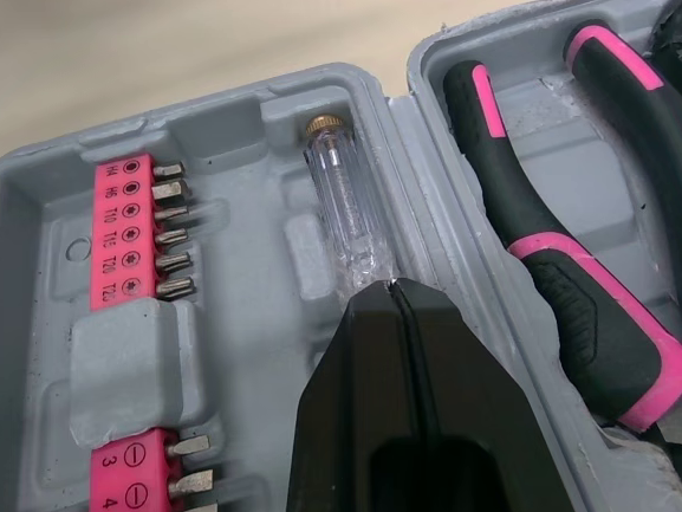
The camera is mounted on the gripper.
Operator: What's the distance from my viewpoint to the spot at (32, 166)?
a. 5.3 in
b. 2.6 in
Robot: a. 5.3 in
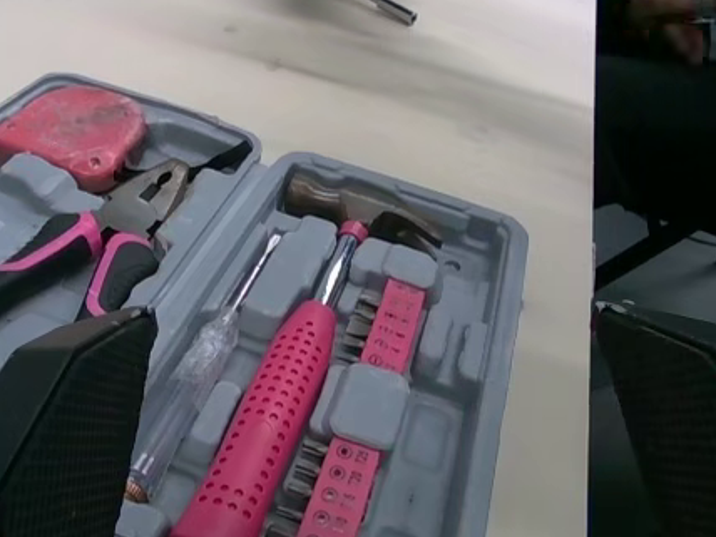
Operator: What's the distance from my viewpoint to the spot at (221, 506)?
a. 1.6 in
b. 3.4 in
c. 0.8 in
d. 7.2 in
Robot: d. 7.2 in
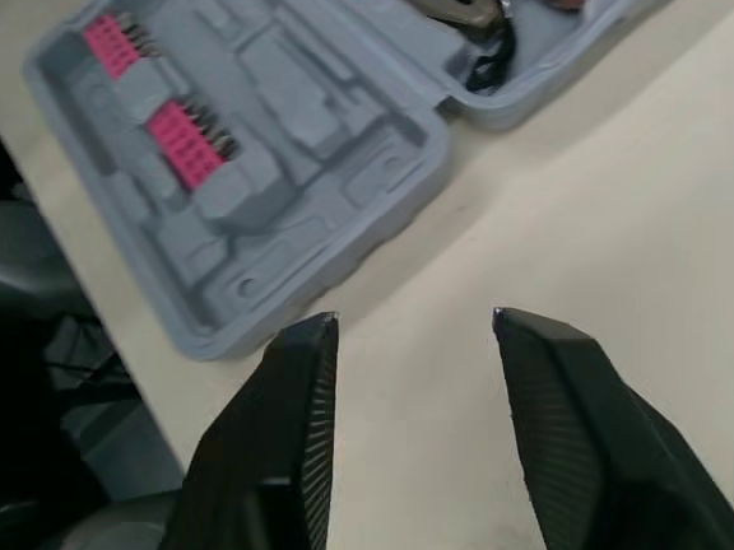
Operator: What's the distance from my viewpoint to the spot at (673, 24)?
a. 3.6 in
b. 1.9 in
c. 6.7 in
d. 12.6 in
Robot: c. 6.7 in
